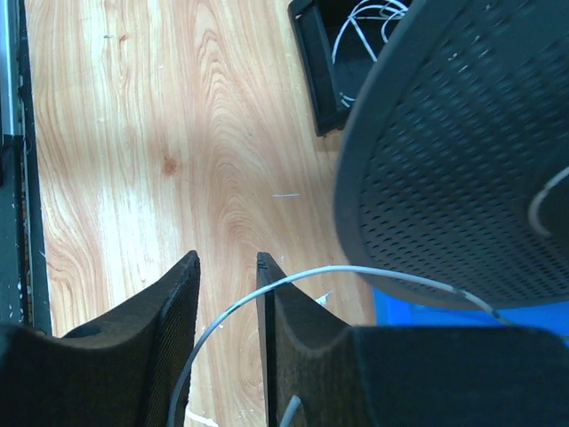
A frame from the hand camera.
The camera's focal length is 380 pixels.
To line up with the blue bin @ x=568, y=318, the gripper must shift right.
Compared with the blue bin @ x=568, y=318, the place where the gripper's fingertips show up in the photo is higher.
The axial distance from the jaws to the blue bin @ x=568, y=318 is 1.0 inches.
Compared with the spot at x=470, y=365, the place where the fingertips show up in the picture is higher.
